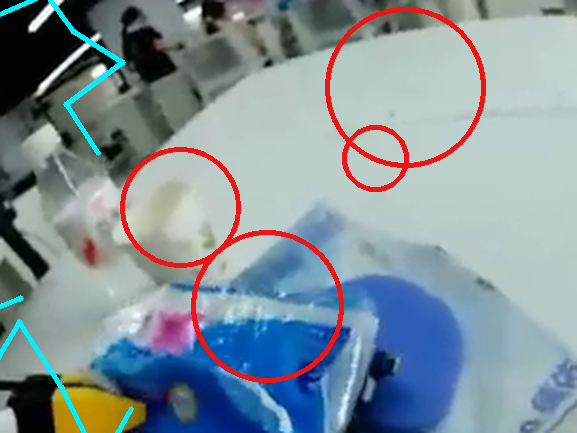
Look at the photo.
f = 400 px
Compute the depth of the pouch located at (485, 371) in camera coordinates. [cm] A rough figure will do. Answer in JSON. {"result_cm": 15}
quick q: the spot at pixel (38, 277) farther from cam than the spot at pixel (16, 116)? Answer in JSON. {"result": false}
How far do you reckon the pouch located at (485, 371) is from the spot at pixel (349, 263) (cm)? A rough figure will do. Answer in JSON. {"result_cm": 11}
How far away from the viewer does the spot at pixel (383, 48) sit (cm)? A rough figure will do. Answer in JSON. {"result_cm": 80}
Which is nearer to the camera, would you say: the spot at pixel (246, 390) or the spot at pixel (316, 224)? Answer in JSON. {"result": "spot at pixel (246, 390)"}
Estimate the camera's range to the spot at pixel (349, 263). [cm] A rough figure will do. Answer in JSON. {"result_cm": 25}
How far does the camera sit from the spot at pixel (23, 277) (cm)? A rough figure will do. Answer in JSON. {"result_cm": 157}
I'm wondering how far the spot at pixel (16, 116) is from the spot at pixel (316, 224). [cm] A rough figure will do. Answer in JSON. {"result_cm": 521}
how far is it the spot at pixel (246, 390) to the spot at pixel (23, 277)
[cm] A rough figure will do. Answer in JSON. {"result_cm": 190}
